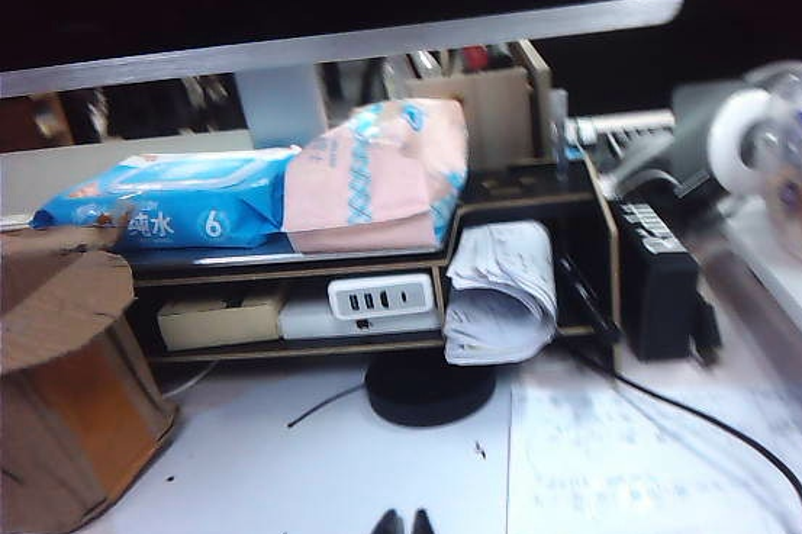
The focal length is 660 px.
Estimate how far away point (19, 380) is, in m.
0.357
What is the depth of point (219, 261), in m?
0.481
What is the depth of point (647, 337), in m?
0.511
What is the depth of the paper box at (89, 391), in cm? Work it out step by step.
Physical size ~ 16.7 cm
Edge pixels: (89, 253), (89, 521)
Size in pixels = 521 - 253 = 268 px
Distance = focal length * physical size / size in pixels = 660 * 16.7 / 268 = 41.1 cm
